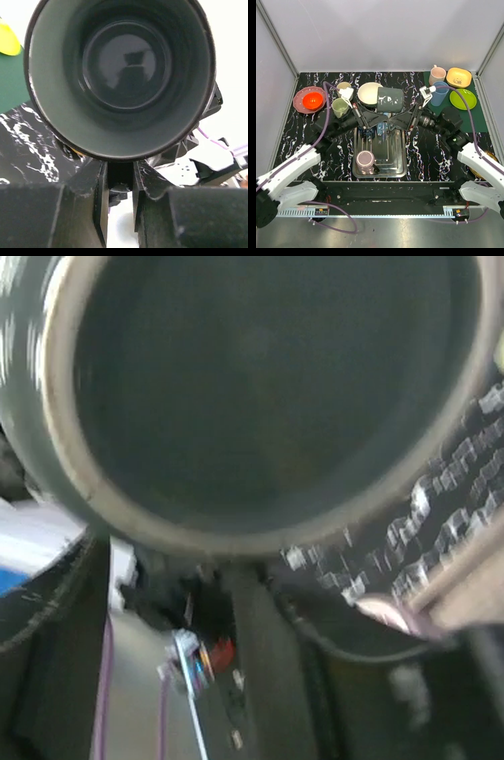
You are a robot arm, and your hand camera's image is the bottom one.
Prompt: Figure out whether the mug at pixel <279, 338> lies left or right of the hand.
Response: Right

